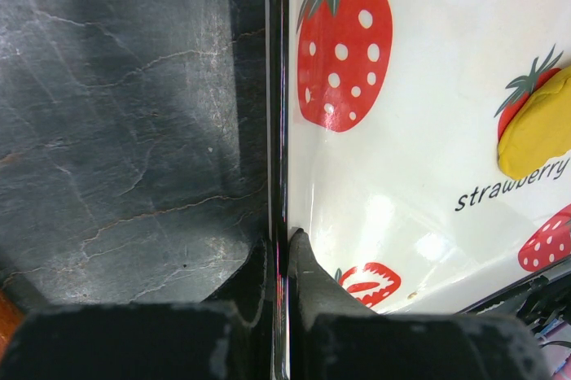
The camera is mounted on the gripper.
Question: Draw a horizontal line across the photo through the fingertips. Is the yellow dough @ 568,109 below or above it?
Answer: above

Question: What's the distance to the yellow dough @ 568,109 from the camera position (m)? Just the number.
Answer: 0.186

